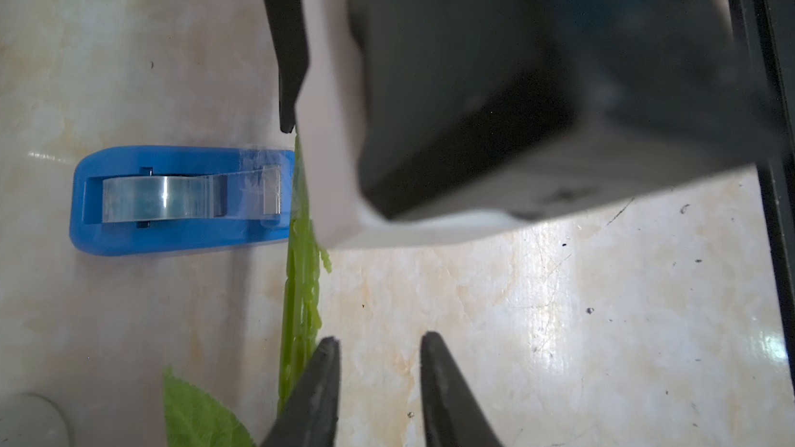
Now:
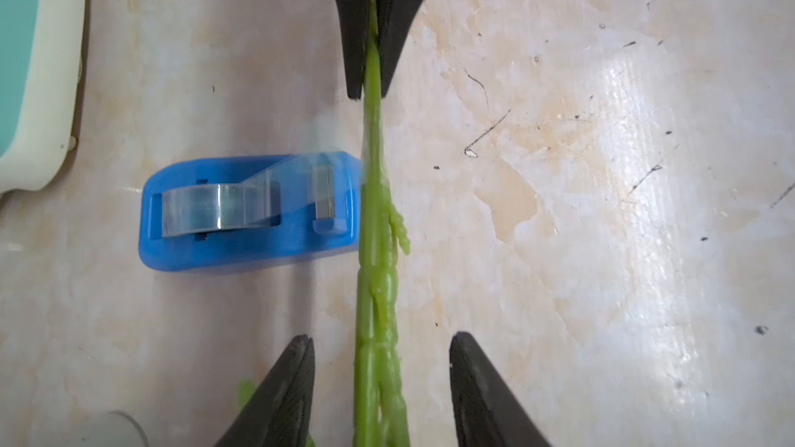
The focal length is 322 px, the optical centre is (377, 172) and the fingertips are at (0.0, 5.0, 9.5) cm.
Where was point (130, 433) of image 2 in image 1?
[49, 413]
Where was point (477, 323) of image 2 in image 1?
[396, 305]
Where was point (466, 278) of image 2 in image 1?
[391, 268]
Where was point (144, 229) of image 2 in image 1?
[77, 212]
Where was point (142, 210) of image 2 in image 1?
[74, 192]
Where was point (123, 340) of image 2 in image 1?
[36, 320]
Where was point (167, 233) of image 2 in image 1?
[107, 219]
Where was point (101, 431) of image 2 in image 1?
[14, 412]
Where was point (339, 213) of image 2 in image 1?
[284, 209]
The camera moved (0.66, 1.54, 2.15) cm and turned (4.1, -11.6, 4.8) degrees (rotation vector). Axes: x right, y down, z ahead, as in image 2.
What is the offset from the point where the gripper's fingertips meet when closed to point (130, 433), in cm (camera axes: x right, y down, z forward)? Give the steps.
Same point in image 1: (49, 413)
Lens distortion: small
Without the rotation = (49, 413) rotated by (-4.1, 11.6, -4.8) degrees = (166, 430)
Parallax in x = 166 - 130 = 36 px
Pixels from centre = 166 - 377 = -211 px
Depth = (focal length × move right - pixels from centre × move ahead) / parallax = (322 × 0.66 - (-211) × 2.15) / 36 = (212.52 - (-453.65)) / 36 = 666.17 / 36 = 18.5 cm
Right of the camera ≈ -14.2 cm
Down from the camera ≈ 14.1 cm
Offset = (right, down, depth) - fingertips = (-14.2, 14.1, 18.5) - (0.0, 5.0, 9.5) = (-14.2, 9.1, 9.0) cm
Is that point where the fingertips would close? no
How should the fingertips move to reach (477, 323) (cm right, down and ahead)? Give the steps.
Same point in image 1: (396, 305)
Lens distortion: small, but non-square pixels can throw off triangulation
Estimated depth ≈ 16.9 cm
Right of the camera ≈ 5.2 cm
Down from the camera ≈ 7.4 cm
Offset = (right, down, depth) - fingertips = (5.2, 7.4, 16.9) - (0.0, 5.0, 9.5) = (5.2, 2.4, 7.4) cm
Is that point where the fingertips would close? no
